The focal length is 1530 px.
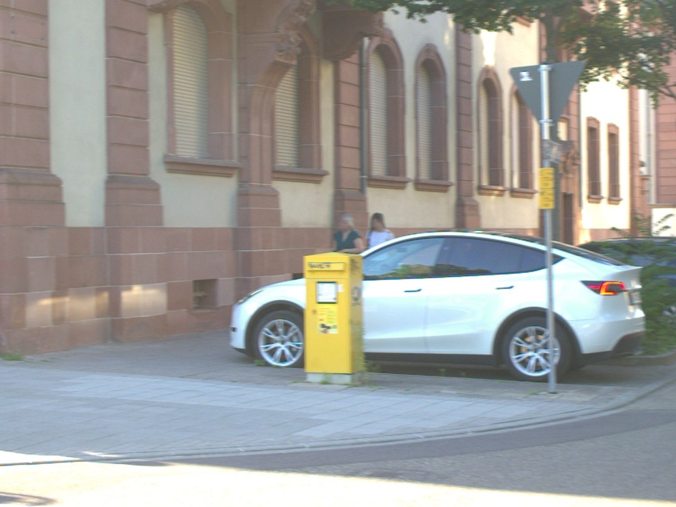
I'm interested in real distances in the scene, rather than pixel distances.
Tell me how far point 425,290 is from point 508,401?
2.69 meters

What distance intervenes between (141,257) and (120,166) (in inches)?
47.1

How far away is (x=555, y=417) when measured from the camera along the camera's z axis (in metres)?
13.1

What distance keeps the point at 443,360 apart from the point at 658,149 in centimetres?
4695

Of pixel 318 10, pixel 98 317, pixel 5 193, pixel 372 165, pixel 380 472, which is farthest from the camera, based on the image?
pixel 372 165

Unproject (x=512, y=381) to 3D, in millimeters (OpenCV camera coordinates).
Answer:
(1836, 1332, 16061)

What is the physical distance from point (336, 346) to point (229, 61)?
27.5ft

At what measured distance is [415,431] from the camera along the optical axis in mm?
12033

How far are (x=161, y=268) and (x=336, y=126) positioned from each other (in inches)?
276

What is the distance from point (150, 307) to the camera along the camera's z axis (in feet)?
65.3

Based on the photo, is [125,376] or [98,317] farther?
[98,317]

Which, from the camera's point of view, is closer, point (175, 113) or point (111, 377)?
point (111, 377)

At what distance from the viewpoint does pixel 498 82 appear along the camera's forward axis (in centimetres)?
3615

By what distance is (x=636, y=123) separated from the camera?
49.7 m

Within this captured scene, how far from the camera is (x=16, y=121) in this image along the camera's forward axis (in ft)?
57.0

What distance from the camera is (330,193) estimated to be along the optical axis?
85.8 feet

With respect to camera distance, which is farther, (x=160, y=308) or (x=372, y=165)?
(x=372, y=165)

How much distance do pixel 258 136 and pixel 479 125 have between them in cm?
1122

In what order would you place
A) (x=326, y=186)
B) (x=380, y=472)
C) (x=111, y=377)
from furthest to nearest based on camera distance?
(x=326, y=186)
(x=111, y=377)
(x=380, y=472)

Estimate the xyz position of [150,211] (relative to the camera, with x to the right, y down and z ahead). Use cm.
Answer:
(-243, -54, 1997)

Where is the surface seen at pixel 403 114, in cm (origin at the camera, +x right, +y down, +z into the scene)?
(128, -270, 2998)

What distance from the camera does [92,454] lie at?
1095cm

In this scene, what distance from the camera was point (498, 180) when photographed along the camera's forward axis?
3614cm
